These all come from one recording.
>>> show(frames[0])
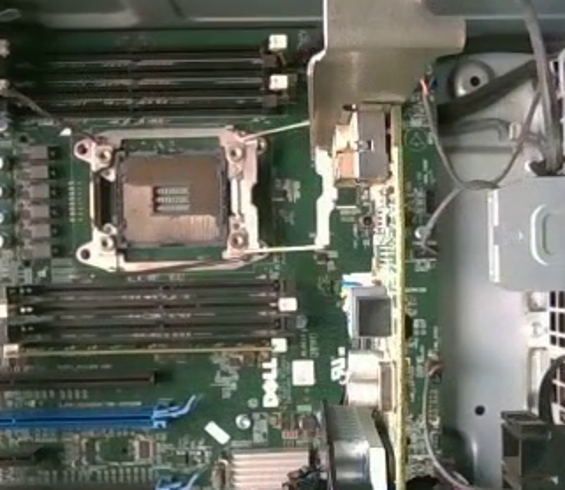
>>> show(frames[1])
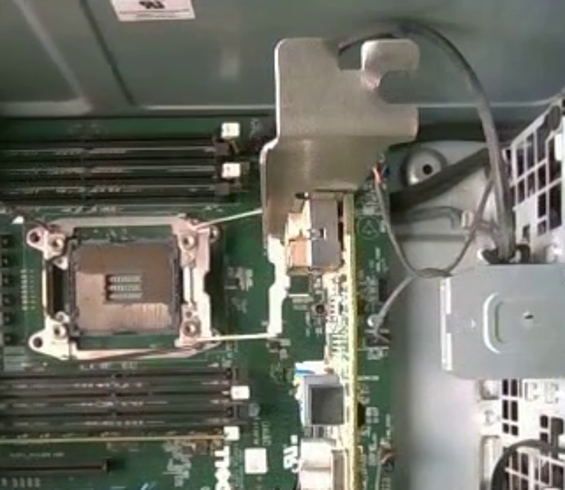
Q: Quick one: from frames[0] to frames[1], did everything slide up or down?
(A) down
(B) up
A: (A) down
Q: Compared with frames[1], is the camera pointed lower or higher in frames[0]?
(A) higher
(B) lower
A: (B) lower
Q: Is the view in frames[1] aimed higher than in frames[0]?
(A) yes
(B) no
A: (A) yes
